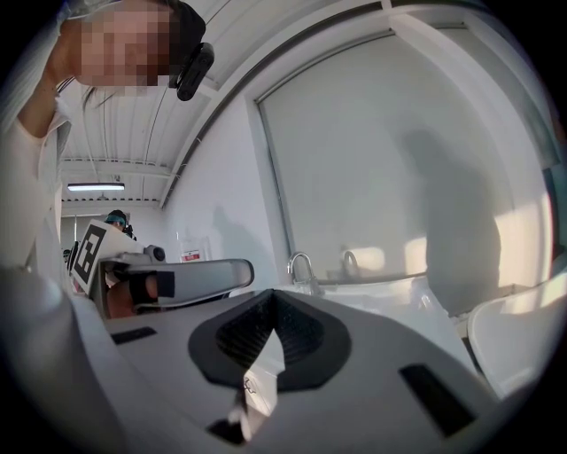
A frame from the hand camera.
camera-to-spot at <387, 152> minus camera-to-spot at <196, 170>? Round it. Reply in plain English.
-4 feet, approximately.
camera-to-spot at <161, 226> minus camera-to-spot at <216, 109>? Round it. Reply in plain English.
6 feet, approximately.
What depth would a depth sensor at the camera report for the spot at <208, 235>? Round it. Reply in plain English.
I'd say 5 feet.
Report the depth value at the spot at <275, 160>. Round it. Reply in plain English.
The camera is 3 feet from the spot at <275, 160>.
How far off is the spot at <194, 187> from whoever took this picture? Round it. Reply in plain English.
About 6 feet from the camera.
